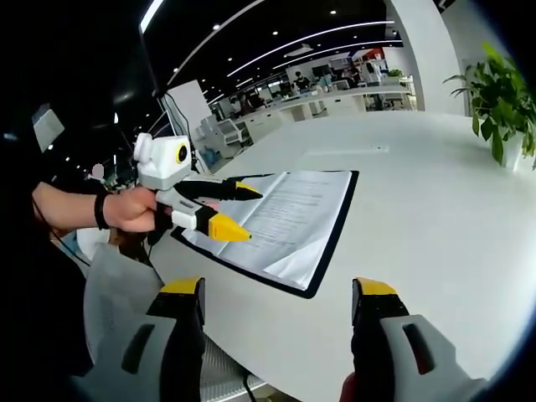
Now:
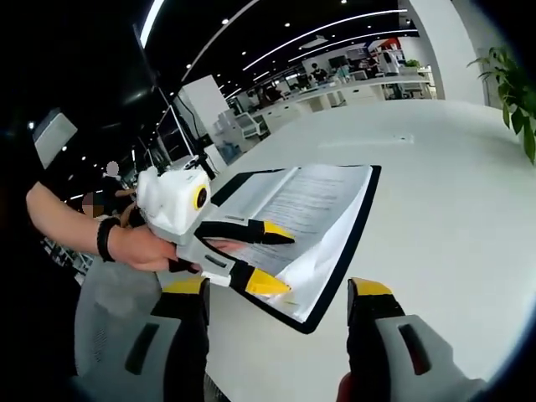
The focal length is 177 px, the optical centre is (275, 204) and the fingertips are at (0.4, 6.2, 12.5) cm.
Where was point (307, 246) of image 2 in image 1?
[299, 233]
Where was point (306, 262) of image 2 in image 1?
[301, 245]
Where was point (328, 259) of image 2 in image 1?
[318, 243]
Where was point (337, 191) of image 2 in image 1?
[322, 191]
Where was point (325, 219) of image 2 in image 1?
[314, 212]
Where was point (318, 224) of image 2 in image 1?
[308, 216]
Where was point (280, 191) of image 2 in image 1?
[274, 192]
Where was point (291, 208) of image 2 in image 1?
[285, 205]
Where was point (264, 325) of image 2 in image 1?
[259, 299]
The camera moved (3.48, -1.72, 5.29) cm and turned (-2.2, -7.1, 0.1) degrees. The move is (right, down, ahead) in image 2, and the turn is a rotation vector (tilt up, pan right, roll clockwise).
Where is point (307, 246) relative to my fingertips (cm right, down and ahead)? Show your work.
In image 1: (299, 233)
Lens distortion: small
With the camera's turn undone = (299, 233) rotated by (2.2, 7.1, -0.1) degrees = (322, 227)
Disparity in y = 227 − 246 = -19 px
Pixels from centre = 227 − 204 = 23 px
Depth = (focal length × move down − pixels from centre × move ahead) ÷ disparity = (177 × (-1.72) − 23 × 5.29) ÷ (-19) = (-304.44 − 121.67) ÷ (-19) = -426.11 ÷ (-19) = 22.4 cm
Right of the camera ≈ 4.2 cm
Down from the camera ≈ 5.4 cm
From the fingertips = (right, down, depth) − fingertips = (4.2, 5.4, 22.4) − (0.4, 6.2, 12.5) = (3.8, -0.8, 9.9) cm
Would closing now pinch that exact spot? no
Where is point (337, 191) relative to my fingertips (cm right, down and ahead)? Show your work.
In image 1: (322, 191)
Lens distortion: too large to triangulate
Depth by eye ≈ 29.5 cm
Right of the camera ≈ 10.8 cm
Down from the camera ≈ -2.3 cm
From the fingertips = (right, down, depth) − fingertips = (10.8, -2.3, 29.5) − (0.4, 6.2, 12.5) = (10.4, -8.5, 17.0) cm
Would closing now pinch that exact spot? no
